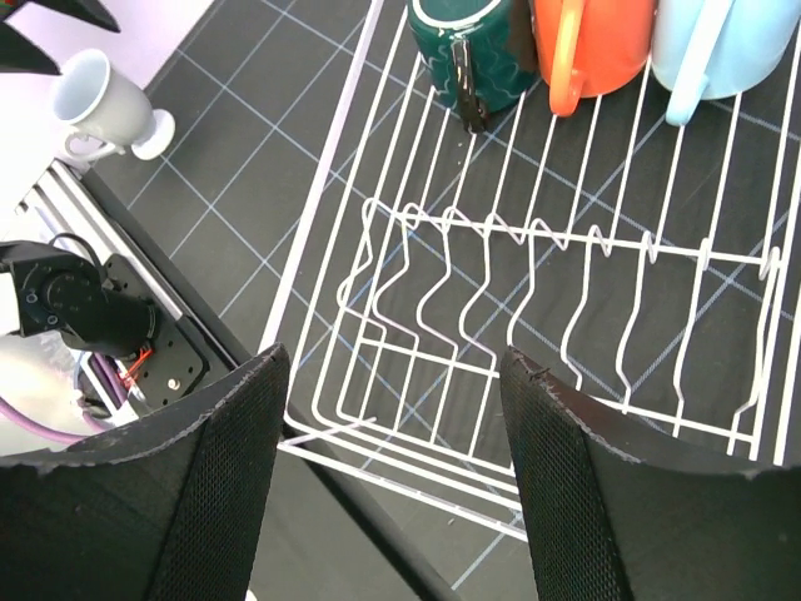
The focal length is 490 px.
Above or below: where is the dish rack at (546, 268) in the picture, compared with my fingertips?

Above.

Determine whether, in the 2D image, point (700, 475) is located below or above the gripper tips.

Below.

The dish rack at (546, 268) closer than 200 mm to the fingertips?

No.

